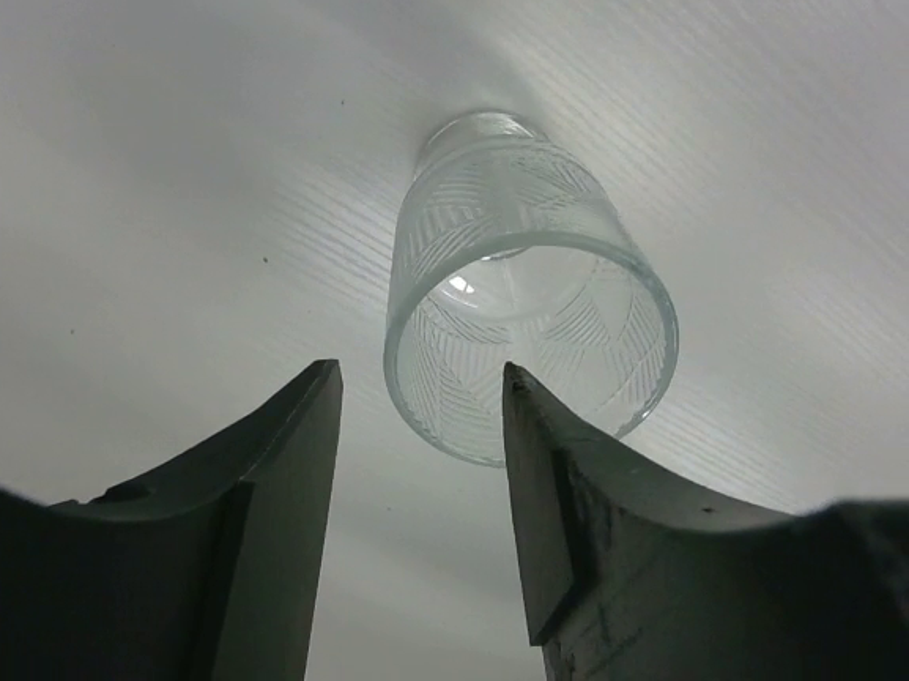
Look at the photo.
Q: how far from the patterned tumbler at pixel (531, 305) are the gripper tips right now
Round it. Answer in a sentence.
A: It measures 12 cm.
